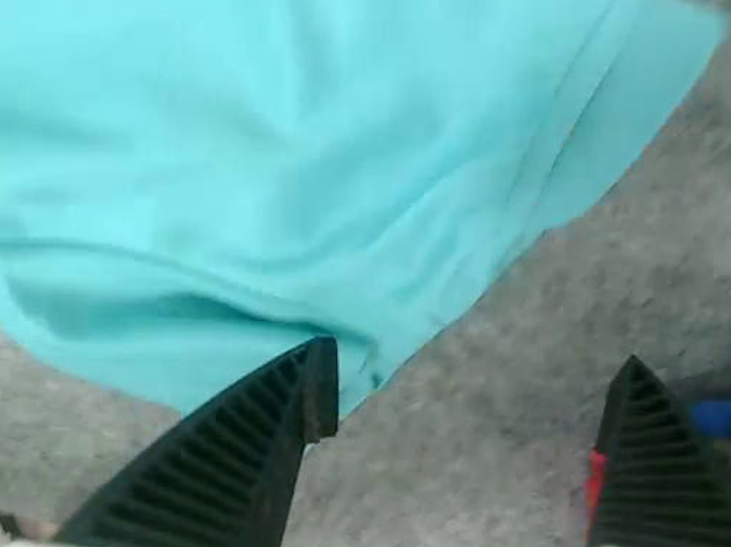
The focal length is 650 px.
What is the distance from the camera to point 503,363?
223 millimetres

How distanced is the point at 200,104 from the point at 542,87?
0.10 meters

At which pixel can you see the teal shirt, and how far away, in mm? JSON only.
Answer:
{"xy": [238, 120], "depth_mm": 188}

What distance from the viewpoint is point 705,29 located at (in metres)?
0.17

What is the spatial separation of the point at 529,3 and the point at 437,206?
61 millimetres

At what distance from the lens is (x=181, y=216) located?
20.3cm

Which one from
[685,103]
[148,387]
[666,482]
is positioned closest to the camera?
[666,482]

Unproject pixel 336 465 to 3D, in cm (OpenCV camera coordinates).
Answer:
(-1.1, 7.2, 24.7)

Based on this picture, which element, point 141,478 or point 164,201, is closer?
point 141,478

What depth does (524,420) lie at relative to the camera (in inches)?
9.17

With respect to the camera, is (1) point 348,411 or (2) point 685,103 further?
(1) point 348,411

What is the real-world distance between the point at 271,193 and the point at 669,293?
12.9 centimetres

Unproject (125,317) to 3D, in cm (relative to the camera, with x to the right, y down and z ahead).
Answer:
(-7.9, 1.5, 21.9)

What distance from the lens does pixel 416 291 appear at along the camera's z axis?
0.21m

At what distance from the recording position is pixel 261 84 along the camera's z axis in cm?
18.3

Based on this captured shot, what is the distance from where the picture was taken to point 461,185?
0.633 ft

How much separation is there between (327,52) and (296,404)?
10.5 centimetres

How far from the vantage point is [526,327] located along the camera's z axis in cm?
21.6
